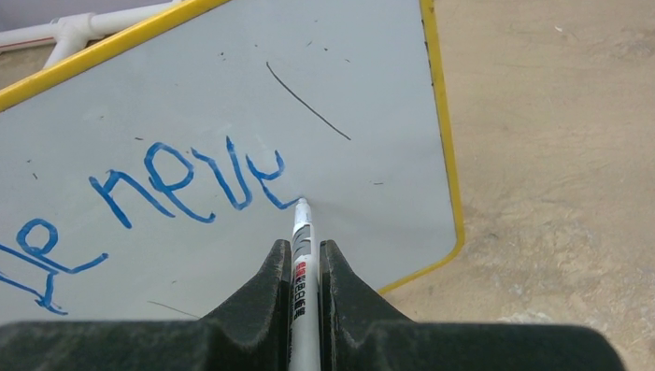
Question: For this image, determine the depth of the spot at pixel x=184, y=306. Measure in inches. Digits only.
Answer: 8.9

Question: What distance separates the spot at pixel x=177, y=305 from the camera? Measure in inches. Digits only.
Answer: 8.8

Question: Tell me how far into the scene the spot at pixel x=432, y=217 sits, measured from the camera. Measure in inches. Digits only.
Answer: 9.7

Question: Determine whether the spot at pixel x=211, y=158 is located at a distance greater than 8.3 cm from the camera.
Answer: yes

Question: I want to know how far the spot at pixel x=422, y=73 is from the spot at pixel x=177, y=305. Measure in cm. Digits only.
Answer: 17.9

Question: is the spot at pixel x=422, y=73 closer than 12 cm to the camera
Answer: no

